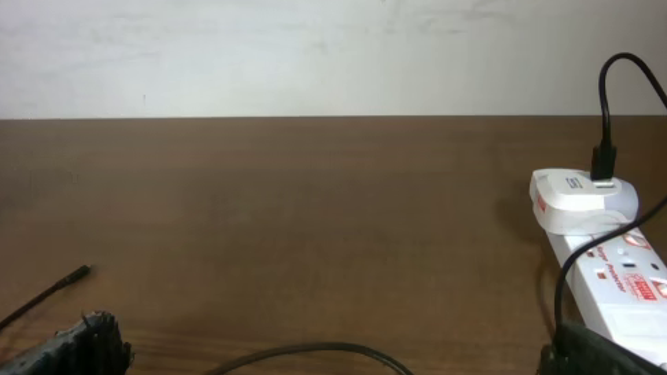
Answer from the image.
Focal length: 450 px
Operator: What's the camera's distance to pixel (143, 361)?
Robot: 29.8cm
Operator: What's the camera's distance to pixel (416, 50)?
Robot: 56.8cm
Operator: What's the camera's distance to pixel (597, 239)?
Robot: 32.4cm
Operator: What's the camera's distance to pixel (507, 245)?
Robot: 37.5cm
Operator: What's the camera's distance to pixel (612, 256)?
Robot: 31.7cm
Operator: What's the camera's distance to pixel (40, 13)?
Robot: 59.6cm
